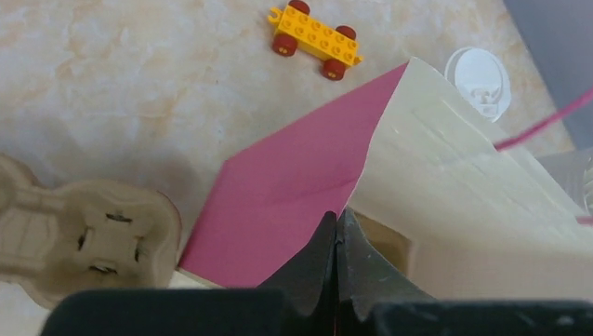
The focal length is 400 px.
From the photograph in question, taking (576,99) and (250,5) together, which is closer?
(250,5)

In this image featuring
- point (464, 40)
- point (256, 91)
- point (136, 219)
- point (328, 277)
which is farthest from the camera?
point (464, 40)

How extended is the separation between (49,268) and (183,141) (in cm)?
16.3

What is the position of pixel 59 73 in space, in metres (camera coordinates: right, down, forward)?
(-0.222, -0.089, 0.401)

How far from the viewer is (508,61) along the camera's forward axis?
0.59 m

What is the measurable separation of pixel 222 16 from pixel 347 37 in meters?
0.14

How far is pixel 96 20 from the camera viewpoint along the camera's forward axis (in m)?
0.42

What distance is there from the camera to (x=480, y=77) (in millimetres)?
415

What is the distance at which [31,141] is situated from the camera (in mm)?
388

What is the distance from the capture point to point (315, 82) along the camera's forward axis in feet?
1.59

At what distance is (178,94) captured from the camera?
1.421 ft

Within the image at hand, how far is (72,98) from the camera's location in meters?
0.40

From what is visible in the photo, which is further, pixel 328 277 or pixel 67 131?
pixel 67 131

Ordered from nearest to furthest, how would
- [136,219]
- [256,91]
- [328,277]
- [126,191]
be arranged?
[328,277]
[126,191]
[136,219]
[256,91]

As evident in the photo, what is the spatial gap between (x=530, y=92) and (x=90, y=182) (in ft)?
2.00

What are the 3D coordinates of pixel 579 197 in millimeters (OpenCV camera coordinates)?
(309, 32, 406)

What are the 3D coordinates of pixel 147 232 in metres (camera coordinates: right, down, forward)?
(-0.132, 0.057, 0.374)

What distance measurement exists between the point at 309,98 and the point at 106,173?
0.23m

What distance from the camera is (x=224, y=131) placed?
0.44m

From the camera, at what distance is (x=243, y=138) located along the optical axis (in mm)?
450

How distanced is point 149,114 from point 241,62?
0.373ft

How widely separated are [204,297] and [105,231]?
0.37 meters

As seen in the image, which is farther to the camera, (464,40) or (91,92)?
(464,40)
